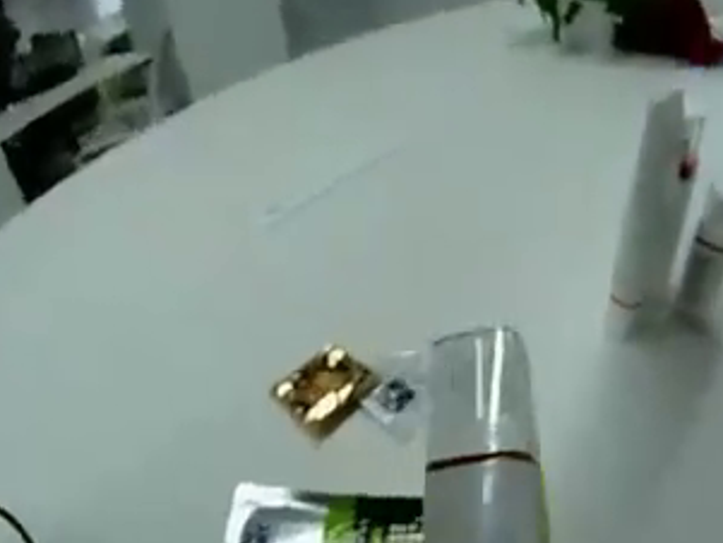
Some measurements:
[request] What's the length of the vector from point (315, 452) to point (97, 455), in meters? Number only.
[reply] 0.193
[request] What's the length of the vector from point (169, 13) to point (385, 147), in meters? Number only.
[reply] 2.432
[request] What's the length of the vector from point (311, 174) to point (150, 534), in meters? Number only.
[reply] 0.473
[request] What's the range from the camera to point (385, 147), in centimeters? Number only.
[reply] 67.8
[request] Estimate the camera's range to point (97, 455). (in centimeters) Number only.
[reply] 35.8
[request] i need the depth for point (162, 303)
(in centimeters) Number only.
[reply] 49.6
